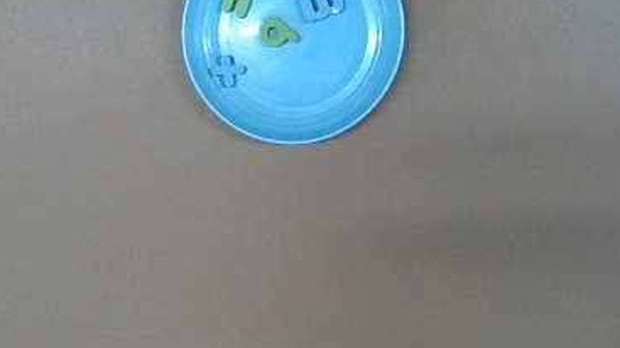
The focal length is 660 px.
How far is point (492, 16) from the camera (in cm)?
59.2
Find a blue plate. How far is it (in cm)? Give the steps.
Pixel: (293, 17)
Edge pixels: (183, 31), (404, 31)
Size in pixels = 404 - 183 = 221 px
Real size ≈ 19.9 cm
Depth = focal length * real size / size in pixels = 660 * 19.9 / 221 = 59.4 cm
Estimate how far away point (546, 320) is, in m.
0.629
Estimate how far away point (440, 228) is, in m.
0.625
